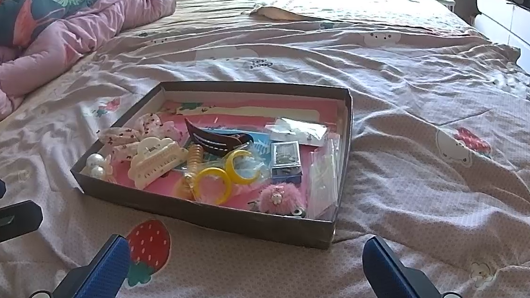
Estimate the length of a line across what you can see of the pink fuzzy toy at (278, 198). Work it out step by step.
Actual size: about 3.9 cm
Opposite edges: (259, 196), (302, 201)
Apparent size = sqrt((302 - 259)^2 + (201 - 196)^2) = 43 px
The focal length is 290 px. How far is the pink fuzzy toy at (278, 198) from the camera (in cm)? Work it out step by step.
Depth = focal length * actual size / apparent size = 290 * 3.9 / 43 = 26.3 cm
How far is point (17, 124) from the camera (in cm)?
51.9
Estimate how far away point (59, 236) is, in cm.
26.5
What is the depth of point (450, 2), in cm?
155.0
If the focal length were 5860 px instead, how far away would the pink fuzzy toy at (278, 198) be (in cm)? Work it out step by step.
Depth = focal length * actual size / apparent size = 5860 * 3.9 / 43 = 531.5 cm
